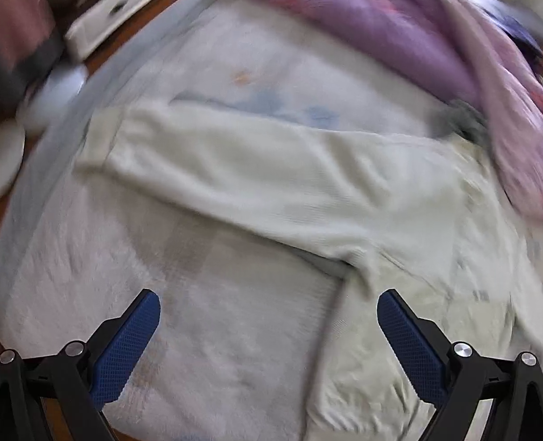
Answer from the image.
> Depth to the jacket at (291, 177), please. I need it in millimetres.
The jacket at (291, 177) sits about 381 mm away.
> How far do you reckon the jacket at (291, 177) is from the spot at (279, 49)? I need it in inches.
The distance is about 11.4 in.
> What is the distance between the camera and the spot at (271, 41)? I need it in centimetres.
About 46.7 cm from the camera.
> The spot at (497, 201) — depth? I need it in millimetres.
The spot at (497, 201) sits about 493 mm away.
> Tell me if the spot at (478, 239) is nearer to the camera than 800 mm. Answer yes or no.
Yes.
